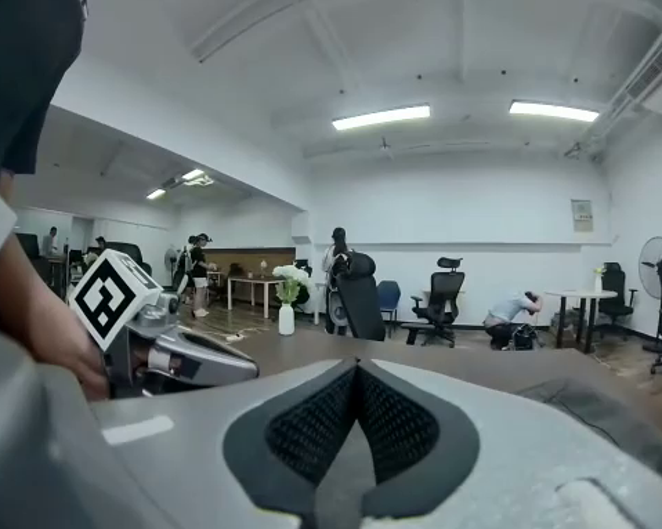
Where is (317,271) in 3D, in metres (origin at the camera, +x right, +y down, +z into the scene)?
(-0.271, 0.134, 4.073)

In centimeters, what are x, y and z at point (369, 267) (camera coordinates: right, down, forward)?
(26.4, 1.9, 141.0)

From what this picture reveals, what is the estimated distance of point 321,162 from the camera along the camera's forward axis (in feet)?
13.090

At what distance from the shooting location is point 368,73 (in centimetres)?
195.1

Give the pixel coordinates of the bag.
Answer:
(633,416)

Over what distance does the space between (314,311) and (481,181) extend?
3717 mm

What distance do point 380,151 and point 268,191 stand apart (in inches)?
77.88

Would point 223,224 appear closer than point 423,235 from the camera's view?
No

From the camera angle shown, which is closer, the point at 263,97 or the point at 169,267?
the point at 263,97

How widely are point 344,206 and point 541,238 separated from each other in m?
3.409

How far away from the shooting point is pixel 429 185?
3104 millimetres

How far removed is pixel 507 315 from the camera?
192.7 cm

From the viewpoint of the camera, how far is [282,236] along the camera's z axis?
4.562 metres

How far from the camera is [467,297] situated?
2.881m

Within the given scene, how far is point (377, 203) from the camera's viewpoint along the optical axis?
3528mm

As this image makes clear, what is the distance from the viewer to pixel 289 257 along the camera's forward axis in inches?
175.40

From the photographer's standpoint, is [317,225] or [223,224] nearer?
[317,225]

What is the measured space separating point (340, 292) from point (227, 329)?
2802 mm
